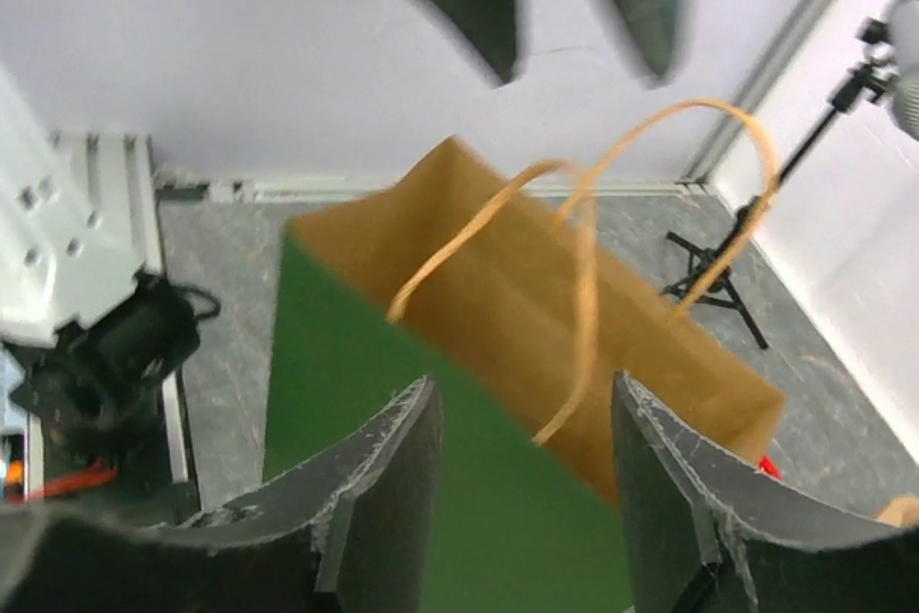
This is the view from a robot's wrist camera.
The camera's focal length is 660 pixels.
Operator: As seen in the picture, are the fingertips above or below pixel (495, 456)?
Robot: Above.
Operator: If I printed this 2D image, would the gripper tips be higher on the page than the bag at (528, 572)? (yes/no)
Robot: Yes.
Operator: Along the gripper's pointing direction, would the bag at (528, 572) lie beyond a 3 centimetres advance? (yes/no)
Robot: No.
